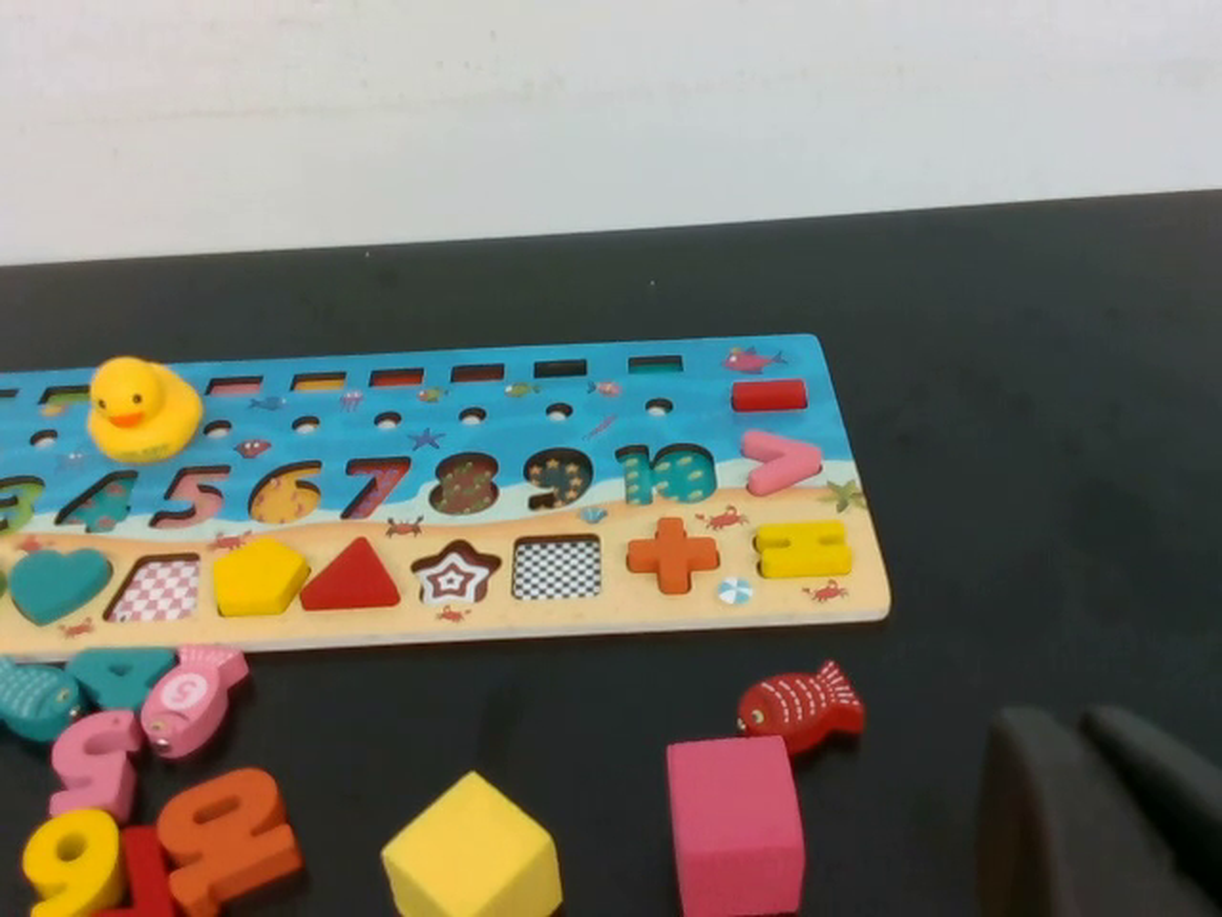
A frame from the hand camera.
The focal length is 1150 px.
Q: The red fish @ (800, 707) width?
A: To fit around the red fish @ (800, 707), the fingers should spread 1 in.
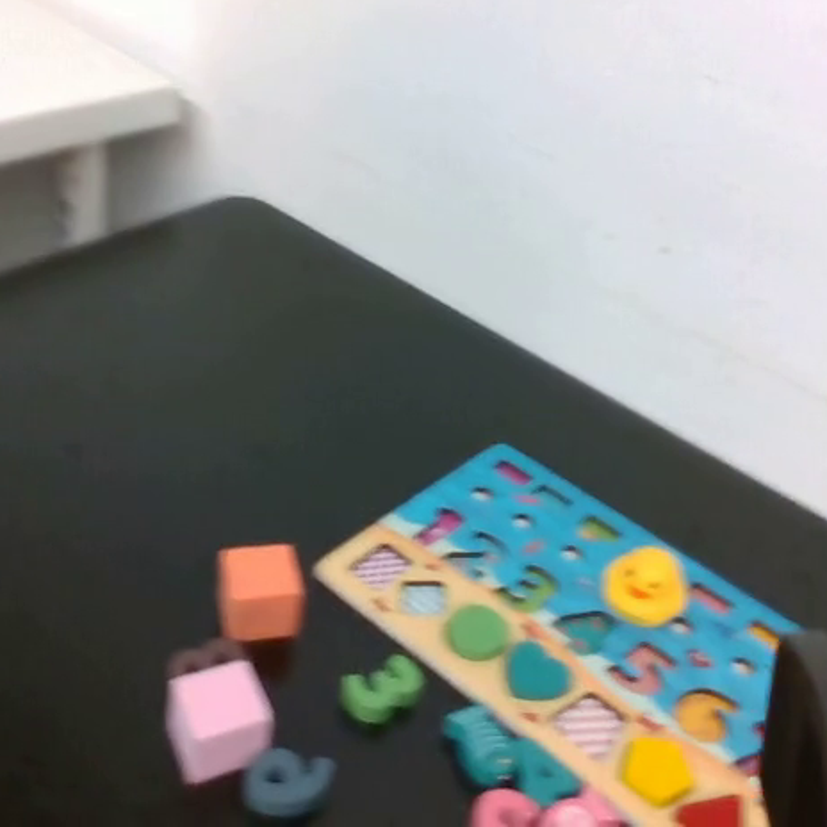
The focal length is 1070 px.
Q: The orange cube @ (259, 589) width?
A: To fit around the orange cube @ (259, 589), the fingers should spread 2 in.
